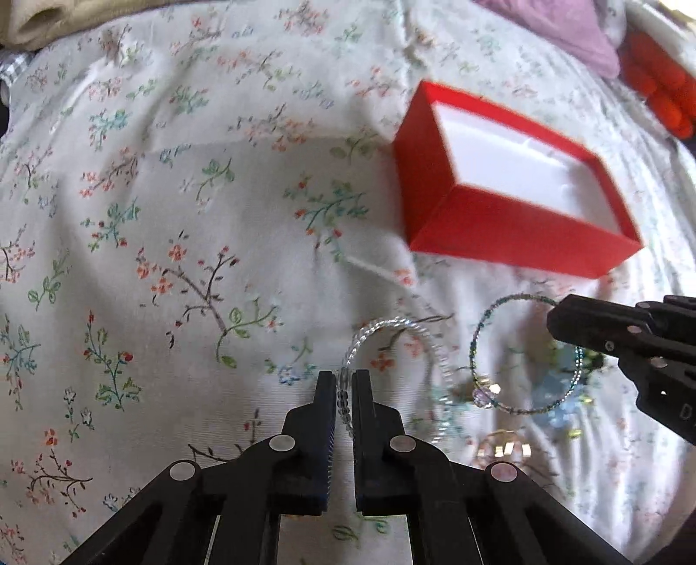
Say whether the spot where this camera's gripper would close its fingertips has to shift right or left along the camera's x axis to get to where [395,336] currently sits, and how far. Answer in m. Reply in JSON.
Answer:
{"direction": "right", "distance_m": 0.023}

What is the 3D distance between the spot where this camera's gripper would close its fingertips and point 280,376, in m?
0.031

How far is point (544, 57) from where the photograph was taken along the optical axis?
0.317 metres

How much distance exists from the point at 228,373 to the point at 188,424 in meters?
0.031

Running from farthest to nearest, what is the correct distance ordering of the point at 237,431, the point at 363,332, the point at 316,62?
the point at 316,62
the point at 363,332
the point at 237,431

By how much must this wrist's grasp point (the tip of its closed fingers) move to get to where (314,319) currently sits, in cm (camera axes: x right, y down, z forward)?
(-1.6, -2.2, 1.7)

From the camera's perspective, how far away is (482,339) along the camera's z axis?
0.548ft

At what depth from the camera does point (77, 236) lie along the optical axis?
14.3 centimetres

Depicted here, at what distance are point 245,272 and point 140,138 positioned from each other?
15.2cm

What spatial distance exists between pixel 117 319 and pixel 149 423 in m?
0.055

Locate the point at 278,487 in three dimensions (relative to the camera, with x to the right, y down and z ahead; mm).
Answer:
(-16, 44, 60)

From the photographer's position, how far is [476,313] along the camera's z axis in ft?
0.563

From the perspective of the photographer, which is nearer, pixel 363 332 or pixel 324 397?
pixel 324 397

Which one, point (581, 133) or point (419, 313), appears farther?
point (581, 133)

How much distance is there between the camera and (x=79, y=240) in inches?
5.60

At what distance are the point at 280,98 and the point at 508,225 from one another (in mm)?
179

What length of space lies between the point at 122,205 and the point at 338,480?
0.195 metres

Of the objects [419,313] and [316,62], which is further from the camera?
[316,62]

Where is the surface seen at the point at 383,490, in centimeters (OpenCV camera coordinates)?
(0.8, 4.4, 6.1)

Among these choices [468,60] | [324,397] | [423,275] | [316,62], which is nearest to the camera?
[324,397]

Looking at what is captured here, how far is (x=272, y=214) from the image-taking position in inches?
6.48

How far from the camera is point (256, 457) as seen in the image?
66 mm

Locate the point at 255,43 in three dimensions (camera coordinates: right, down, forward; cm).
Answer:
(-9.1, -24.2, 23.0)

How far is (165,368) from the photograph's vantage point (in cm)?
12.7

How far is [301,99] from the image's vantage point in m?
0.203

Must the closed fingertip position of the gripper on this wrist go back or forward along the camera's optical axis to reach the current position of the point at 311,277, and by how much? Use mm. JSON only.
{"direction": "forward", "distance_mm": 25}

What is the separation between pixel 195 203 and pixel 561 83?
1.641ft
